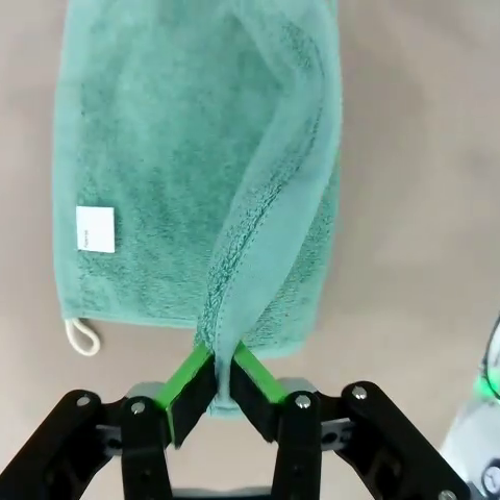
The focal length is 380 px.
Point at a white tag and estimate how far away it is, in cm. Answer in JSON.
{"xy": [94, 219], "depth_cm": 25.4}
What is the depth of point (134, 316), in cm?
27.2
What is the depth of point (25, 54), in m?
0.225
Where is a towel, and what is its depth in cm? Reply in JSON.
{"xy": [198, 106], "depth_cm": 23.5}
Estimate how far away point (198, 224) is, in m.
0.254
